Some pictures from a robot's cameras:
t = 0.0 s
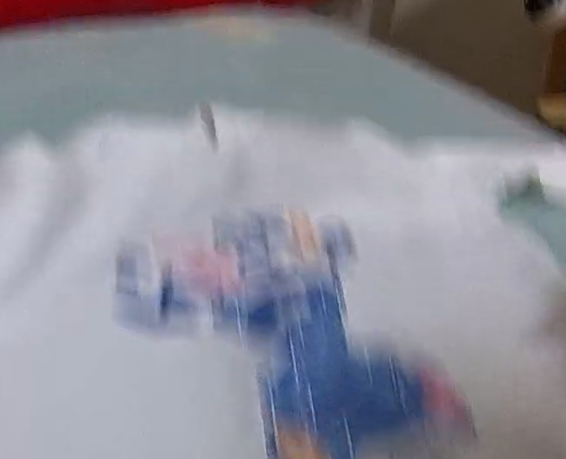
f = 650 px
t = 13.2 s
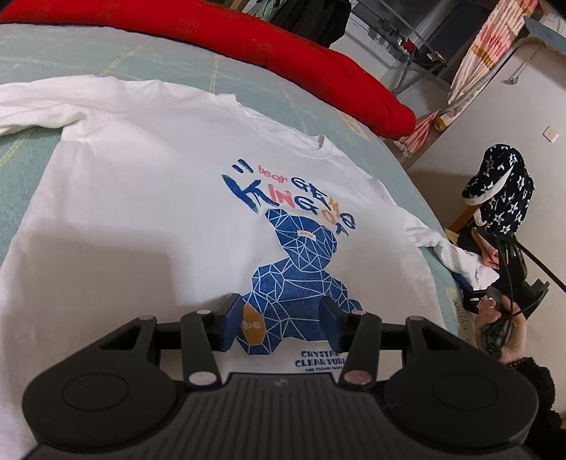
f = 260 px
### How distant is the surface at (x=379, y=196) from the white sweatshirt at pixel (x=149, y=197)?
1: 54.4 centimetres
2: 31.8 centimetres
2

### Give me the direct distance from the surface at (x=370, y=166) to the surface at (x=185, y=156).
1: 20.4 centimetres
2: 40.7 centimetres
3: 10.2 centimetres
2

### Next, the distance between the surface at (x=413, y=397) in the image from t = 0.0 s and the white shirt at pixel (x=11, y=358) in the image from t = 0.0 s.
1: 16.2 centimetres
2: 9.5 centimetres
1

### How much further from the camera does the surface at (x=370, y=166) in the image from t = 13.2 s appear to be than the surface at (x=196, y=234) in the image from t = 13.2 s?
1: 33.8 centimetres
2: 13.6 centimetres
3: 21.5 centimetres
1

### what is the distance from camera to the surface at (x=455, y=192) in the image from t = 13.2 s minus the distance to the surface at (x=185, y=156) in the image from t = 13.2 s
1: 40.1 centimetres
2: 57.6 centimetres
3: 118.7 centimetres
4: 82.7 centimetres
3

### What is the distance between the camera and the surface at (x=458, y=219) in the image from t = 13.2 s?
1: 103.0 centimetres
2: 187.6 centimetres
1

